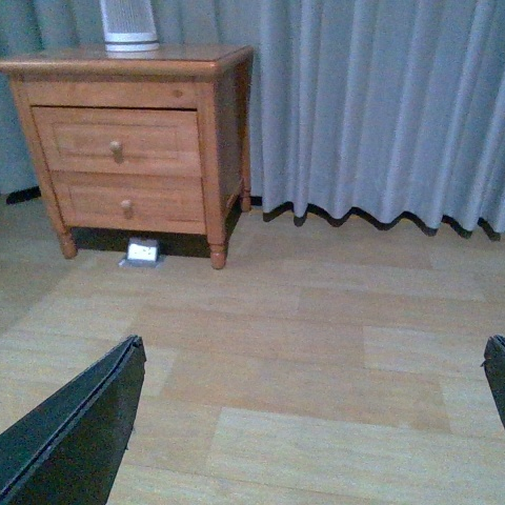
Depth estimate for the drawer located at column 107, row 141, please.
(1) 47.2 centimeters
(2) 90.1 centimeters

(2)

Is the drawer located at column 107, row 141's width under 30 centimeters?
(1) No
(2) Yes

(2)

The drawer located at column 107, row 141, length end to end?
(1) 19.6 centimeters
(2) 10.9 centimeters
(3) 35.2 centimeters
(4) 6.1 centimeters

(3)

